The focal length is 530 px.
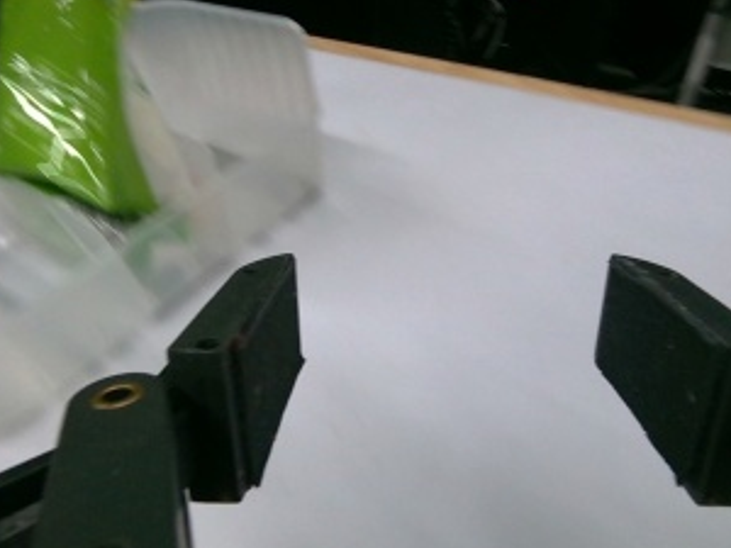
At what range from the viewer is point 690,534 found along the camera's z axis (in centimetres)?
16.5

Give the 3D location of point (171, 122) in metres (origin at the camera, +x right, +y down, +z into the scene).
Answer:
(-0.130, -0.102, 0.367)

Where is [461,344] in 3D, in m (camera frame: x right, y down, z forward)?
(0.043, 0.031, 0.230)

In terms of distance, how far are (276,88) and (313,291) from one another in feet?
0.417

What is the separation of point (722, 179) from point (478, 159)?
146 mm

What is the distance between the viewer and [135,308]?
24.2cm

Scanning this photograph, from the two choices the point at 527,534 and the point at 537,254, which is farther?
the point at 537,254

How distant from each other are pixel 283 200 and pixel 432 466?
0.559ft

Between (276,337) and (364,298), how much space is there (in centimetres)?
16.8

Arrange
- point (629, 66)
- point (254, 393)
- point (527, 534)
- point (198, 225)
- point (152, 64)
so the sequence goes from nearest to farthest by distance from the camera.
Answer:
1. point (254, 393)
2. point (527, 534)
3. point (198, 225)
4. point (152, 64)
5. point (629, 66)

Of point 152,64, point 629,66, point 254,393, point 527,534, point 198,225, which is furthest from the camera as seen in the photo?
point 629,66

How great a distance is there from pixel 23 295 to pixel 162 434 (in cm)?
26.8

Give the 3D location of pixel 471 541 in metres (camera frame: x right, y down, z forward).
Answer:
(0.035, 0.088, 0.171)

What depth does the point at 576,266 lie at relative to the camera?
0.258 m

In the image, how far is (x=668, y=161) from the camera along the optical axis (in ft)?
1.045

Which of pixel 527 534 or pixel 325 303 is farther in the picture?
pixel 325 303

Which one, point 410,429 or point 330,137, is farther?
point 330,137

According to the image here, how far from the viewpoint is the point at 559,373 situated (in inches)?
8.45

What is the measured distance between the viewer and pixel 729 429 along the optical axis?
67 mm

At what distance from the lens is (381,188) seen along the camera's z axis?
0.322m

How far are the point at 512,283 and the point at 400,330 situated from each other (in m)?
0.061

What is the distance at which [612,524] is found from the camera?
0.170 meters

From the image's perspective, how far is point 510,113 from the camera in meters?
0.380
